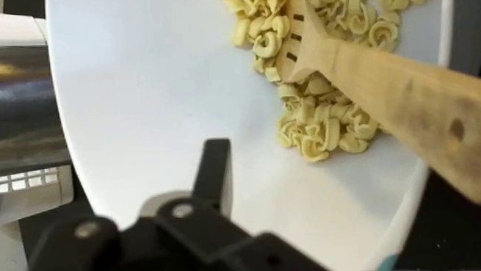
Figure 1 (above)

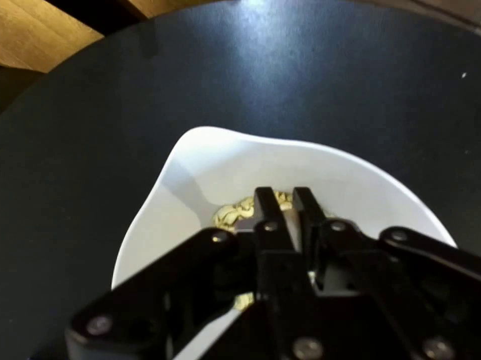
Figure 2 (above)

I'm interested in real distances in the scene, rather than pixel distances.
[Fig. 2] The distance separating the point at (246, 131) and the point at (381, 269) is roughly 14.3 in.
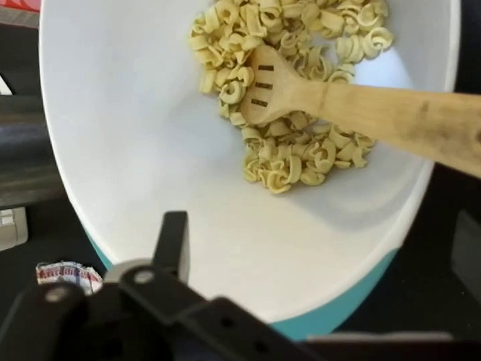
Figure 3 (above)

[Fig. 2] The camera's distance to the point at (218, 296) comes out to 4.8 in.
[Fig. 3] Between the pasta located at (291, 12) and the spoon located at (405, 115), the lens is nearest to the spoon.
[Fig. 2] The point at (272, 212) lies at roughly 5.6 in from the camera.
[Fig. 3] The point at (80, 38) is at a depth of 13.8 in.
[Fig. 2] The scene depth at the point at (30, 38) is 57.6 in.
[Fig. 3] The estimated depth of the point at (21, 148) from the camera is 20.4 in.
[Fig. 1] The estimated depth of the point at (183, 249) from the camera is 4.2 in.
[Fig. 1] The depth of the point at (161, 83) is 14.9 in.
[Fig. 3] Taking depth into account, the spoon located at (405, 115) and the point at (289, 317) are 4.5 in apart.
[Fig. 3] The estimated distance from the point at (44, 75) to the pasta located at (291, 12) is 7.3 in.
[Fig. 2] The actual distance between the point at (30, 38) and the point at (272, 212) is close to 66.6 in.
